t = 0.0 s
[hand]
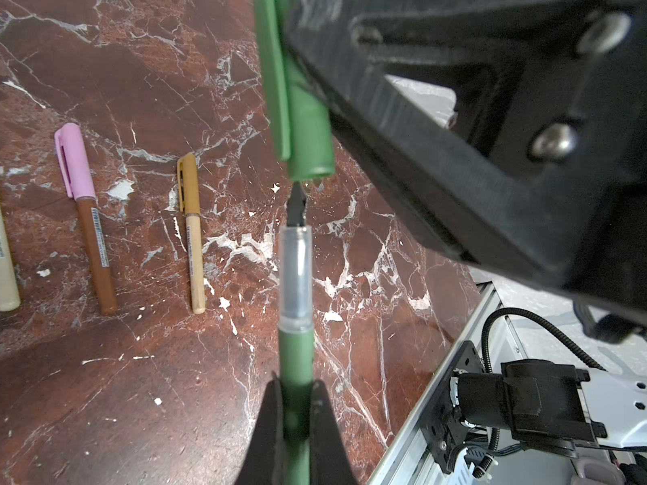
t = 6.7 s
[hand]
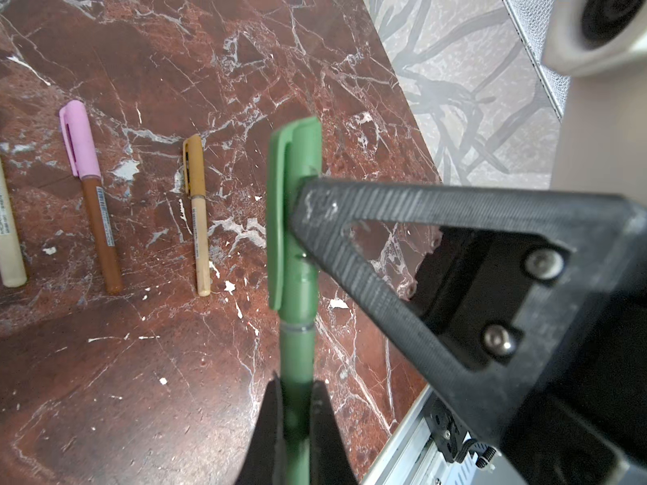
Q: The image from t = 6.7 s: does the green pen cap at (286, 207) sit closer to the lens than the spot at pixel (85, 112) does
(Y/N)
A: Y
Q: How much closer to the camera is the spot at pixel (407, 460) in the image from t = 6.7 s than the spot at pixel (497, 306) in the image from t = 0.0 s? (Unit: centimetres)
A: 31.3
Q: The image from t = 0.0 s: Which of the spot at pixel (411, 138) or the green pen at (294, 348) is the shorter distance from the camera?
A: spot at pixel (411, 138)
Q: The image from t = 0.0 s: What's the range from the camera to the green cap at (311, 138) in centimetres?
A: 6.8
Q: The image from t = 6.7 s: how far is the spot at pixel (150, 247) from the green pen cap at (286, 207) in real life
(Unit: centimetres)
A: 18.4
